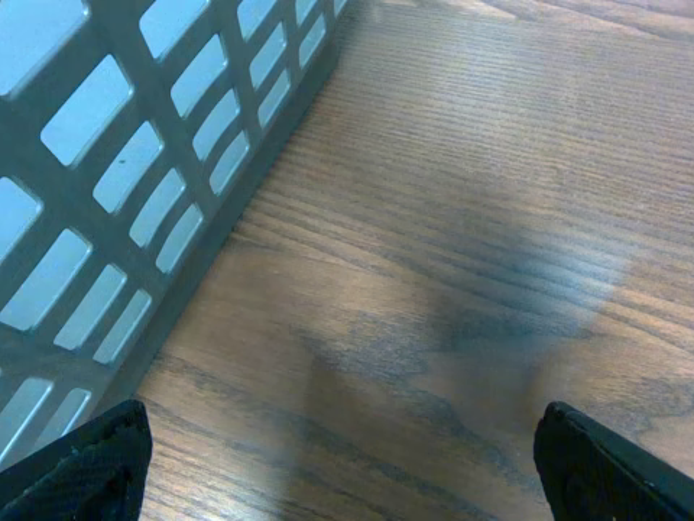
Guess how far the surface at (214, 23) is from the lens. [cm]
I'd say 14.2 cm.
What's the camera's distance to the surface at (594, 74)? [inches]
About 9.9 in from the camera.
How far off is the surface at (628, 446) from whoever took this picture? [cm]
The camera is 7.4 cm from the surface at (628, 446).
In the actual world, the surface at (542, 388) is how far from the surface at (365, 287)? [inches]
Just about 3.3 in.
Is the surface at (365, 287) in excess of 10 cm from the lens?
Yes
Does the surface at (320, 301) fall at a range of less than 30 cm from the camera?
Yes
